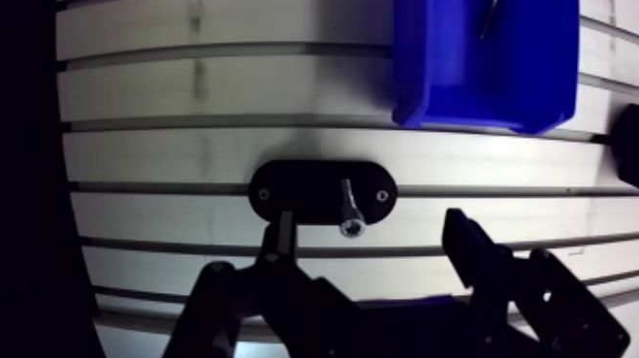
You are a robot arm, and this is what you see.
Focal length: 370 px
The depth of the spot at pixel (618,172) is 27cm.
Along the camera's viewing axis, the spot at pixel (438,258) is 29cm out.
The range from the camera to the spot at pixel (192,242) is 28cm.
Measured from the camera, the closer of the spot at pixel (532,54) and the spot at pixel (538,307) is the spot at pixel (538,307).
The spot at pixel (438,258) and the spot at pixel (618,172) sit about 20cm from each other.
The distance from the camera to the spot at pixel (410,101) comes out to 20cm.
